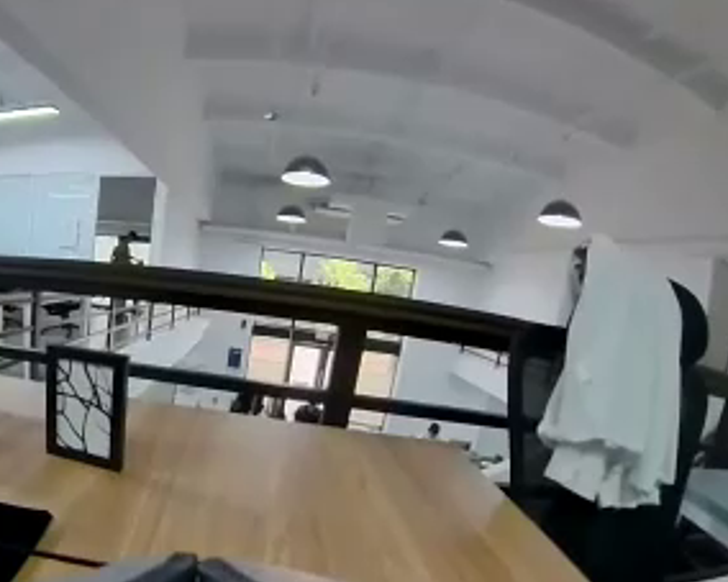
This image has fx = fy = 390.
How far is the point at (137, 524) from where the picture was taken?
approx. 28.5 cm
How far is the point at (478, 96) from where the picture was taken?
approx. 443.1 cm
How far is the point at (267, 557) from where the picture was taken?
approx. 30.6 cm
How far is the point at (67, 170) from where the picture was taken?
approx. 397.4 cm
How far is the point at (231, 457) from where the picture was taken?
approx. 49.1 cm
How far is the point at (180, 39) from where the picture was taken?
approx. 339.7 cm
